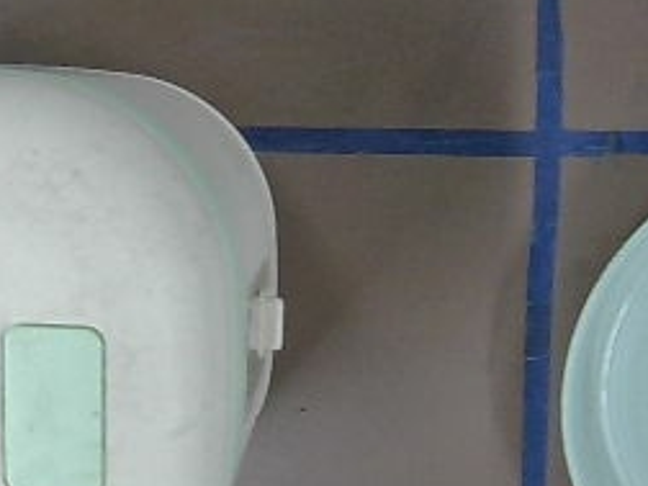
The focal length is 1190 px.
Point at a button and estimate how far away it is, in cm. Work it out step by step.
Location: (52, 363)
Edges: (3, 411), (104, 411)
Size in pixels = 104 - 3 = 101 px
True size ≈ 2.5 cm
Depth = focal length * true size / size in pixels = 1190 * 2.5 / 101 = 29.5 cm
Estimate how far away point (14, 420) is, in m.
0.297
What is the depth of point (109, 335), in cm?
29.3
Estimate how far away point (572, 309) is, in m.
0.467
